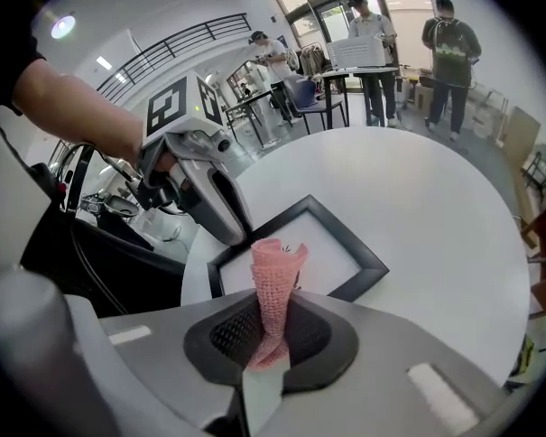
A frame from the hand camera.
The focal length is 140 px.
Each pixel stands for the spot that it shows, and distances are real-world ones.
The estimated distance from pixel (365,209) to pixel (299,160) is 15.2 cm.
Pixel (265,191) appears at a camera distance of 22.3 cm.
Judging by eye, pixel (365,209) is 13.6 cm from the camera.
